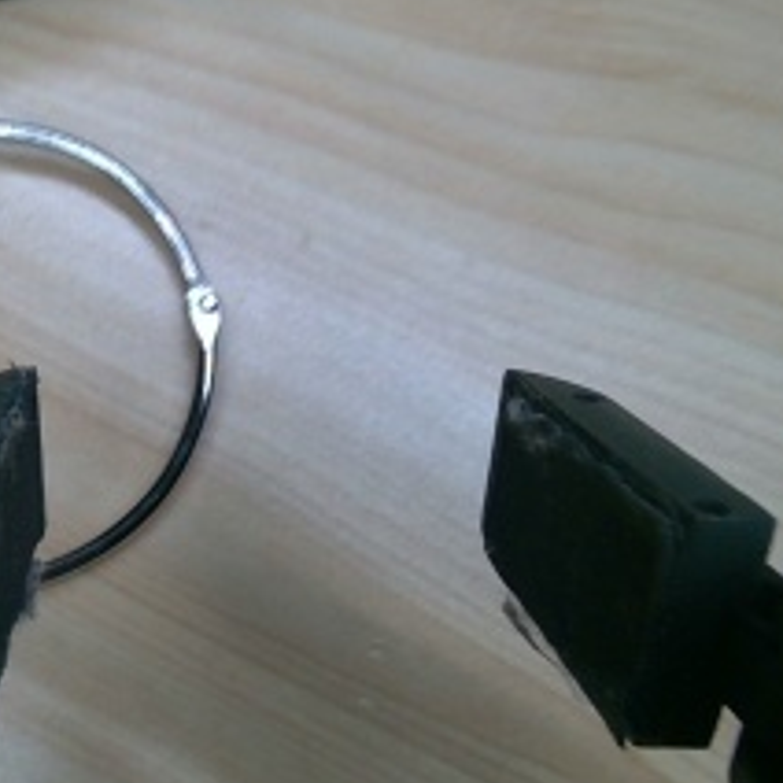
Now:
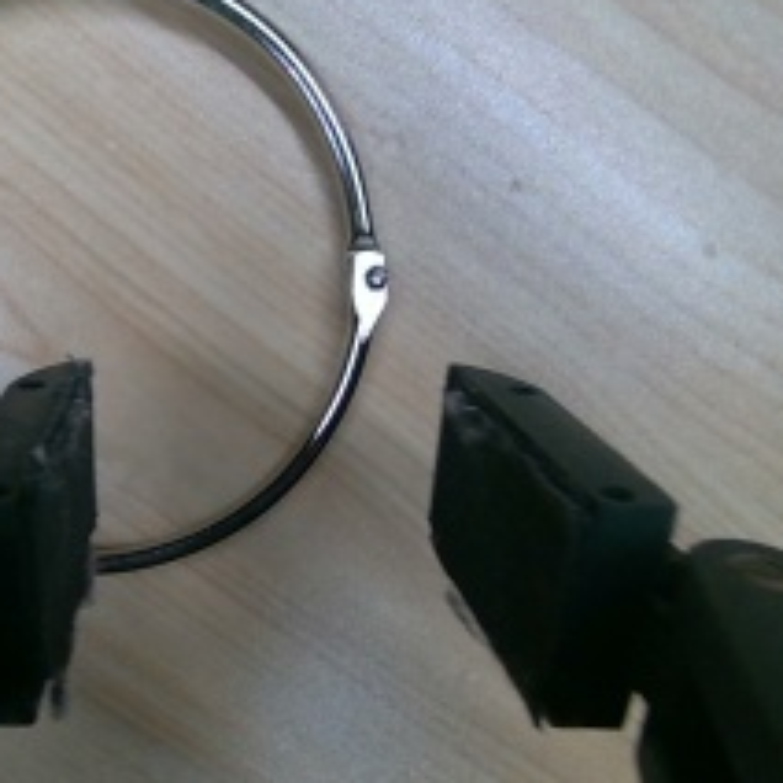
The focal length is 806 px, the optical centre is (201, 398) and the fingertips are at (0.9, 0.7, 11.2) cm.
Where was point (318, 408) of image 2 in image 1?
[184, 421]
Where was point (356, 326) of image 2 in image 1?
[201, 347]
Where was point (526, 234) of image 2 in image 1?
[322, 268]
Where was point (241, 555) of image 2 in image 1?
[143, 560]
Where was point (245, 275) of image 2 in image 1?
[109, 328]
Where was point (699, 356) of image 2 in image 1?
[490, 336]
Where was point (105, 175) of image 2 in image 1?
out of view
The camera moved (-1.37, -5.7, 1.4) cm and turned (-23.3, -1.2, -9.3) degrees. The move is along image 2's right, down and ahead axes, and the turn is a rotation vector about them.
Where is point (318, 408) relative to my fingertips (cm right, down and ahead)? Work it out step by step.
Match in image 1: (184, 421)
Lens distortion: small
Without the rotation = (184, 421) rotated by (23.3, 1.2, 9.3) degrees = (225, 77)
Parallax in y = 77 − 408 = -331 px
Pixels from centre = 77 − 398 = -321 px
Depth = (focal length × move down − pixels from centre × move ahead) ÷ parallax = (806 × (-5.7) − (-321) × 1.4) ÷ (-331) = (-4594.2 − (-449.4)) ÷ (-331) = -4144.8 ÷ (-331) = 12.5 cm
Right of the camera = (x − centre x) × depth ÷ focal length = (318 − 201) × 12.5 ÷ 806 = 1.8 cm
Down from the camera = (y − centre y) × depth ÷ focal length = (408 − 398) × 12.5 ÷ 806 = 0.2 cm
From the fingertips = (right, down, depth) − fingertips = (1.8, 0.2, 12.5) − (0.9, 0.7, 11.2) = (0.9, -0.5, 1.3) cm
Is that point where the fingertips would close? maybe
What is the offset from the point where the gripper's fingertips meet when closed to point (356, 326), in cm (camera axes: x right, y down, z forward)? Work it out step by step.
Match in image 1: (201, 347)
Lens distortion: small
Without the rotation = (201, 347) rotated by (23.3, 1.2, 9.3) degrees = (257, -7)
Parallax in y = -7 − 326 = -333 px
Pixels from centre = -7 − 398 = -405 px
Depth = (focal length × move down − pixels from centre × move ahead) ÷ parallax = (806 × (-5.7) − (-405) × 1.4) ÷ (-333) = (-4594.2 − (-567)) ÷ (-333) = -4027.2 ÷ (-333) = 12.1 cm
Right of the camera = (x − centre x) × depth ÷ focal length = (356 − 201) × 12.1 ÷ 806 = 2.3 cm
Down from the camera = (y − centre y) × depth ÷ focal length = (326 − 398) × 12.1 ÷ 806 = -1.1 cm
From the fingertips = (right, down, depth) − fingertips = (2.3, -1.1, 12.1) − (0.9, 0.7, 11.2) = (1.4, -1.8, 0.9) cm
Is that point where the fingertips would close? maybe
